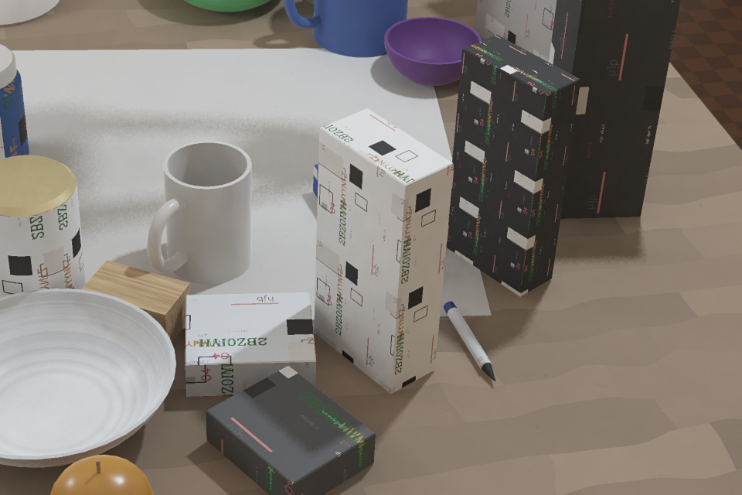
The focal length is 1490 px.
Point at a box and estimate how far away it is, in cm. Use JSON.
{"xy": [380, 247], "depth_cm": 99.1}
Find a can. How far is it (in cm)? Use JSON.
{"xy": [39, 226], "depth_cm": 103.1}
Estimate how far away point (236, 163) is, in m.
1.141
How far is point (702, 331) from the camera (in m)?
1.122
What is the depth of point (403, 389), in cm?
105.5
